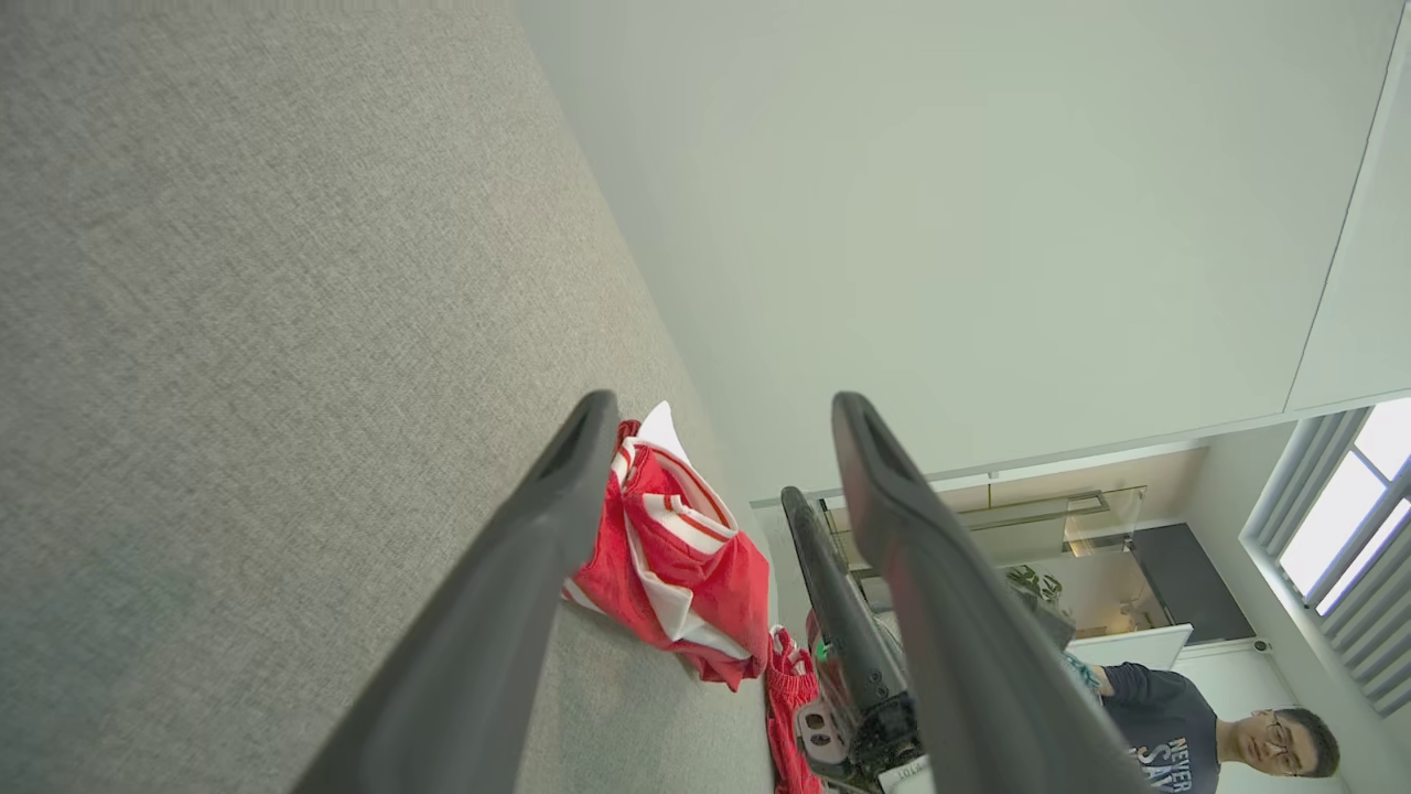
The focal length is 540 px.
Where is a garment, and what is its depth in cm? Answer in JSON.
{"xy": [674, 577], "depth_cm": 27.3}
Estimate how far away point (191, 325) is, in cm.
13.4
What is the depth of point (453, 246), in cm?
22.5
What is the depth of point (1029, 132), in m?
0.60
